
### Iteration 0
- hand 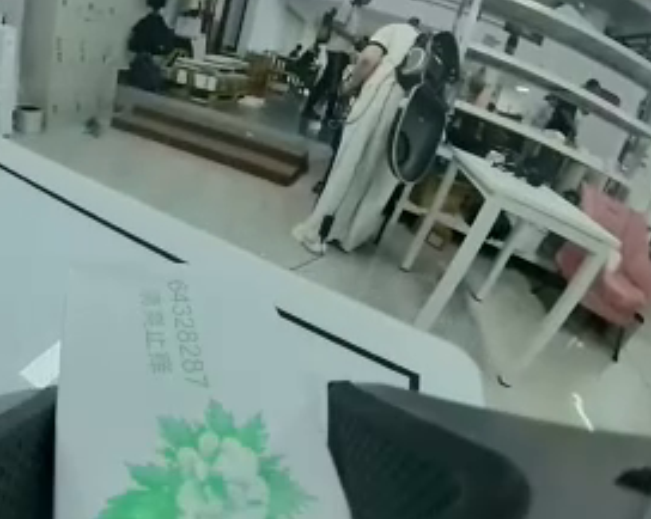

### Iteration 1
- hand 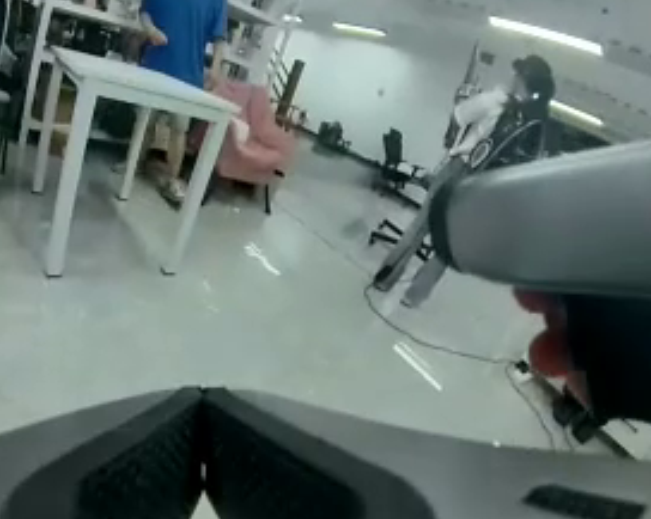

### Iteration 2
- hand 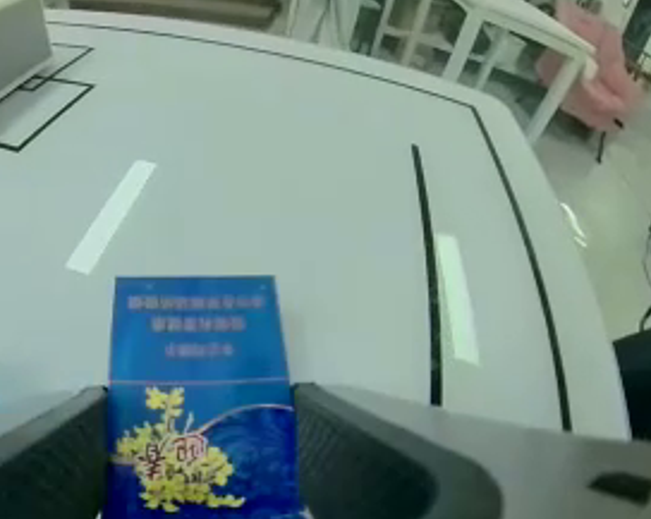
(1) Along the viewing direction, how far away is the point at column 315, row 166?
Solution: 0.23 m
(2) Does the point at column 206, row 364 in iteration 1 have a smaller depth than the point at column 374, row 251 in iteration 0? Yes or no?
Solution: Yes
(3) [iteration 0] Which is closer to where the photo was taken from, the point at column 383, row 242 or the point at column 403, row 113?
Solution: The point at column 403, row 113
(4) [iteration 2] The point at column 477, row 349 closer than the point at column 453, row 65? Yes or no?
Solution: Yes
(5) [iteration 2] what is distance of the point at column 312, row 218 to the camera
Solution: 0.20 m
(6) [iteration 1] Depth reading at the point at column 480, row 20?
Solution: 4.25 m
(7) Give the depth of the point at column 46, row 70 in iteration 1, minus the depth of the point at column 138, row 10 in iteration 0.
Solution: -1.31 m
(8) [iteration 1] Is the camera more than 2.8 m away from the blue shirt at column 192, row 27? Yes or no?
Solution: No
